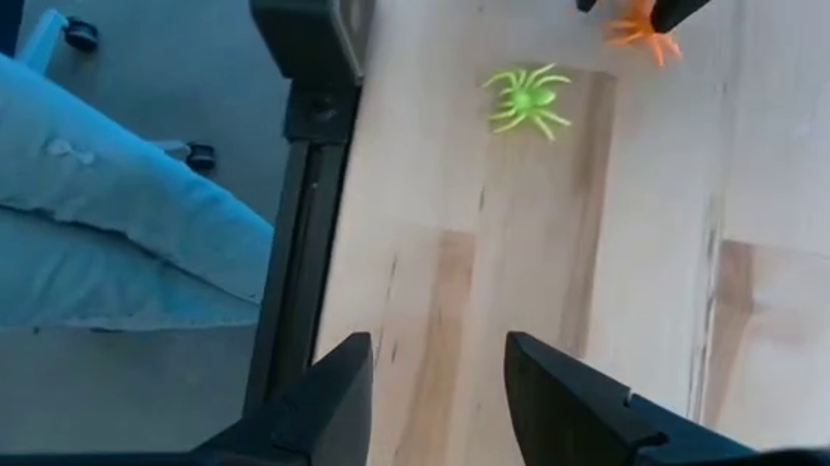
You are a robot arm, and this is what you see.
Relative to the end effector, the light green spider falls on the right.
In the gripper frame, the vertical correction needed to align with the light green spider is 2.0 in up.
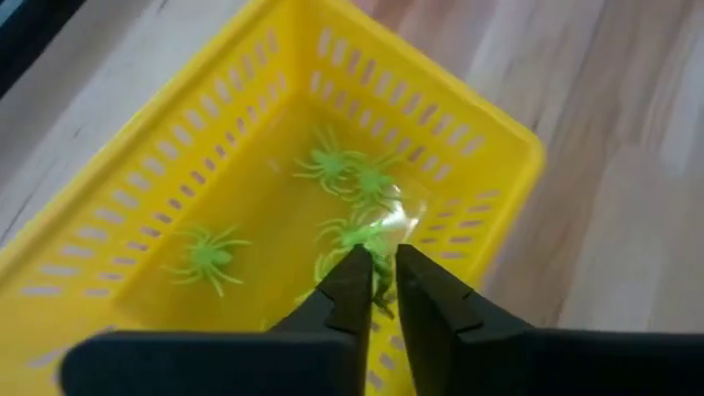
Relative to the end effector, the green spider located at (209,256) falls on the left.
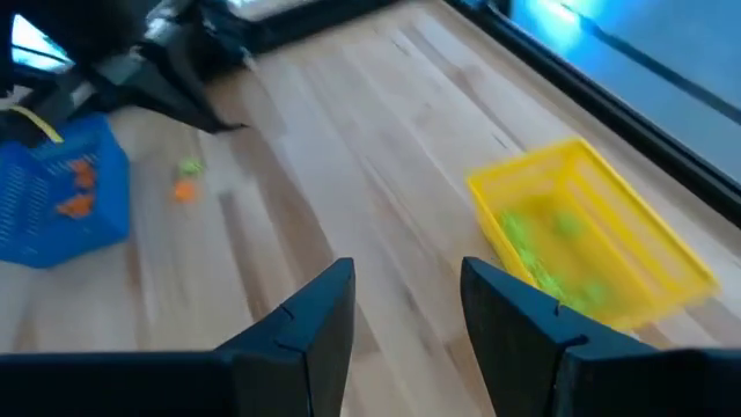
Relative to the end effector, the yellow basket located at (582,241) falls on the right.
